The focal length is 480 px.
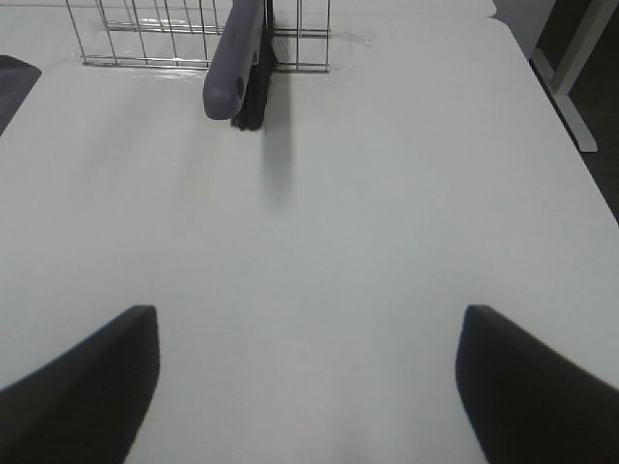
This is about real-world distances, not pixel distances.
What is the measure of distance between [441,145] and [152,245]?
308 mm

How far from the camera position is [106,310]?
37.6 centimetres

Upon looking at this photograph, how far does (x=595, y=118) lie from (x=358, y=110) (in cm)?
149.1

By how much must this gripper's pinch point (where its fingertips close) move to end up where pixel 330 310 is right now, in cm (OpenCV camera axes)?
(1.6, 4.4, 26.0)

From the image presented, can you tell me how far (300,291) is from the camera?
0.391m

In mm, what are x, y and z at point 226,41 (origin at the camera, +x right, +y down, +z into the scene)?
(-68, -143, 401)

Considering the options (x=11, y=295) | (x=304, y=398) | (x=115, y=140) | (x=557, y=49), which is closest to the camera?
(x=304, y=398)

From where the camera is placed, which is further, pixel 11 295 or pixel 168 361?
pixel 11 295

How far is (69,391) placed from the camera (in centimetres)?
7.8

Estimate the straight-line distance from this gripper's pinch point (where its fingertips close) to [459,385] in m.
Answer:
0.039

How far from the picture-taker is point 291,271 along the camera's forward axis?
40.4 centimetres

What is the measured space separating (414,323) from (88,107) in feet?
1.358

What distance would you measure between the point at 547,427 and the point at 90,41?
67.5cm

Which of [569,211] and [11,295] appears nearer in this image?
[11,295]

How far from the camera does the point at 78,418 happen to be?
0.261ft

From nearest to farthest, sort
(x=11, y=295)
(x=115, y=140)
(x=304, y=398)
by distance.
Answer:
(x=304, y=398) < (x=11, y=295) < (x=115, y=140)

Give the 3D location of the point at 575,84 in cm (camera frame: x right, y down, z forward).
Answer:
(98.8, -48.4, 181.4)

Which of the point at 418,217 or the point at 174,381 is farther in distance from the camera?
the point at 418,217

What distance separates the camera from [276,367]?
34.9 cm

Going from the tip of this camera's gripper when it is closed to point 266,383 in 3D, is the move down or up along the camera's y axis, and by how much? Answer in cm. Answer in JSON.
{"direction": "down", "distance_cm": 8.7}

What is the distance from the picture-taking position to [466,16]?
0.691 meters

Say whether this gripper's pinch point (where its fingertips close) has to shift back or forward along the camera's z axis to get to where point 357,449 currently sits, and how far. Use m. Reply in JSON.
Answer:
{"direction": "forward", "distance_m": 0.195}

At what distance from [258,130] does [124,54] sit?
220 millimetres

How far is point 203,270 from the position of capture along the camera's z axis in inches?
15.84

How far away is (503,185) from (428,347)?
201mm

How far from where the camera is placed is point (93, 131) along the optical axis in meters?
0.510

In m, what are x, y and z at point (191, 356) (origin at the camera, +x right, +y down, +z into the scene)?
(-0.086, 0.103, 0.354)
